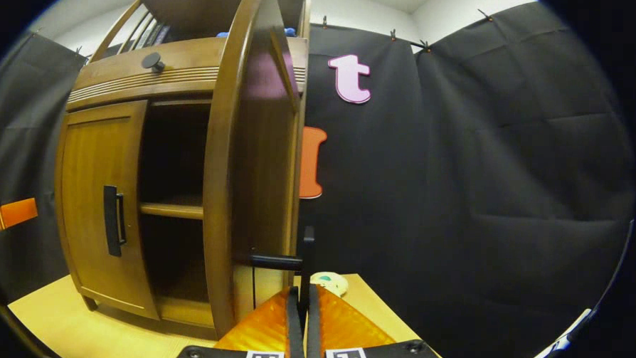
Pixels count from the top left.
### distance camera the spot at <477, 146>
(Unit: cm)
82.0

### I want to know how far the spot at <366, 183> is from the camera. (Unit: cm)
98.4

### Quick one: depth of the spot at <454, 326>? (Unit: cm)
69.2

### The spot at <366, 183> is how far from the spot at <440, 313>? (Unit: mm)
804

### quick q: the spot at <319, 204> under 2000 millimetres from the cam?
yep

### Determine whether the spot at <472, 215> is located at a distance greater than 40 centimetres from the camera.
yep

